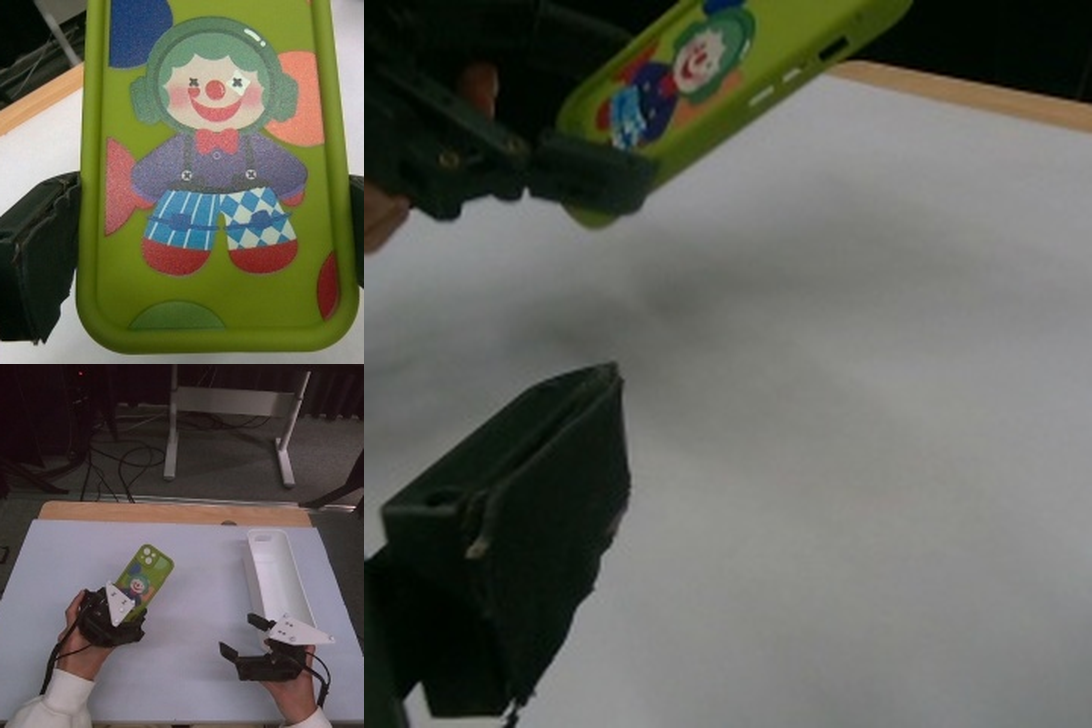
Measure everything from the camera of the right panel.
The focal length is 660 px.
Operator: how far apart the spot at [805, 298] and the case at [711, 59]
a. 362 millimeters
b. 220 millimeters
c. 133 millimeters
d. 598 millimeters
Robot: c
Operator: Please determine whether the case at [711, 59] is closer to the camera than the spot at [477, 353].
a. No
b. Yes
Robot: b
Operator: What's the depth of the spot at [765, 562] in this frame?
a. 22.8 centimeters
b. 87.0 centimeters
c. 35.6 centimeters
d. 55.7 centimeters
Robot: a
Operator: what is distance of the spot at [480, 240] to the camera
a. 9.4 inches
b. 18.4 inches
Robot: b
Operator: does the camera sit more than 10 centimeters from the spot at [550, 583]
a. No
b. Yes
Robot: a
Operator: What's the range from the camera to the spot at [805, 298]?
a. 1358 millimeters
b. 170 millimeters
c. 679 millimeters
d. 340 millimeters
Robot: d
